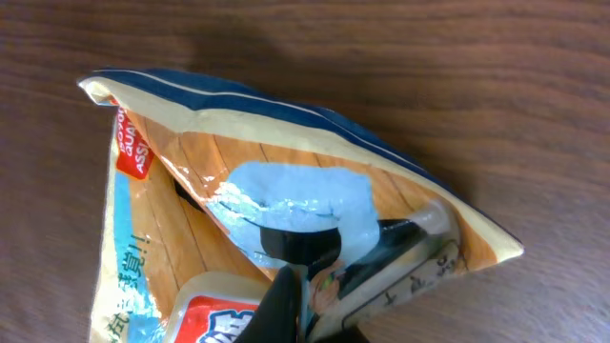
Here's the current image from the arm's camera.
- Has the surface at 561,274 got more than 0.13 meters of space between it and the camera?
- No.
- The surface at 329,37 is how far from the surface at 532,261? I need it in metres.
- 0.088 meters.
- Estimate the distance from the camera to the surface at 422,276. I need it in metres.
- 0.077 meters.
- Estimate depth: the surface at 534,182. I need it in metres.
- 0.083 meters.
- Which of these is closer to the viewer: the surface at 329,37 or the surface at 244,212?
- The surface at 244,212.
- At what distance from the camera does the surface at 539,163 appear? I need it in metres.
- 0.082 meters.
- How far away does the surface at 532,261 sit from the point where this was shot? I need it in metres.
- 0.085 meters.
